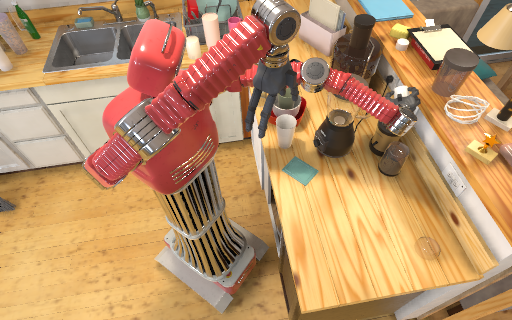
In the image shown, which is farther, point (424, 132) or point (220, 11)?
point (220, 11)

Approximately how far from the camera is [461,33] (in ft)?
8.41

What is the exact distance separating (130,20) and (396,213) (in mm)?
2006

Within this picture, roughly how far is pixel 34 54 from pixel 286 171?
1743 millimetres

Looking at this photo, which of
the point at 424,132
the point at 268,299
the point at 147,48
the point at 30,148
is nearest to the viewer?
the point at 147,48

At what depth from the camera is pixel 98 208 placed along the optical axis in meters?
2.36

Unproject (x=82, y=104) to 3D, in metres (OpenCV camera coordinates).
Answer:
(-1.095, -0.350, 2.033)

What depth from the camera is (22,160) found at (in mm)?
2346

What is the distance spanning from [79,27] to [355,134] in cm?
189.5

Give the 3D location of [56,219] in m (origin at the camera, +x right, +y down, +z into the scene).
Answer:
(-1.436, 0.428, 2.319)

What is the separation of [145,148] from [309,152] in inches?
38.15

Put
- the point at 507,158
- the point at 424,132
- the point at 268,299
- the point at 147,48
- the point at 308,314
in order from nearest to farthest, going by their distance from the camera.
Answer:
1. the point at 147,48
2. the point at 507,158
3. the point at 424,132
4. the point at 308,314
5. the point at 268,299

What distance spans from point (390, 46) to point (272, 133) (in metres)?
0.68

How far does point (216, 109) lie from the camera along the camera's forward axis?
7.445 ft

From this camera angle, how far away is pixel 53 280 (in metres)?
2.06

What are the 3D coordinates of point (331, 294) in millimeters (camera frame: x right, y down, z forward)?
(259, 462, 1107)

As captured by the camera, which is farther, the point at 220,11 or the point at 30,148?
the point at 30,148

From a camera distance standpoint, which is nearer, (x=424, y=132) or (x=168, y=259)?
(x=424, y=132)

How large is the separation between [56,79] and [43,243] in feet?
3.76

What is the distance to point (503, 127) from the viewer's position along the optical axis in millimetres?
1168

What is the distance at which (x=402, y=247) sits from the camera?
1.20 m

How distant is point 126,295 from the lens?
2.00 metres

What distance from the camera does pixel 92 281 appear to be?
205.2cm
